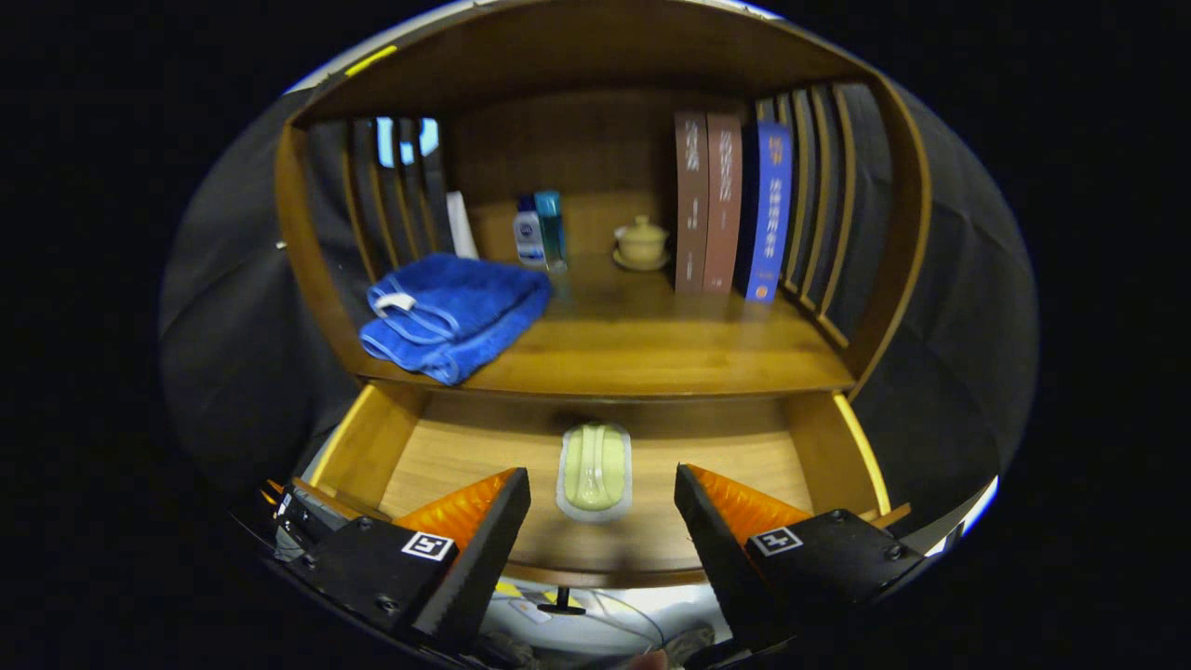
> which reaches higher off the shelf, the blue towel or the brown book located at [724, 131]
brown book
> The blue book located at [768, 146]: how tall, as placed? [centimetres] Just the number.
22.2
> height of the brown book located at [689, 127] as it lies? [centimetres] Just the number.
23.1
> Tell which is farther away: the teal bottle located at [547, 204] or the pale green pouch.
teal bottle
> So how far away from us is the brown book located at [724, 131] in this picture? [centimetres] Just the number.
22.3
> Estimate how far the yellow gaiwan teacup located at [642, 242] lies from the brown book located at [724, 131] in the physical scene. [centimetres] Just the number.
20.5
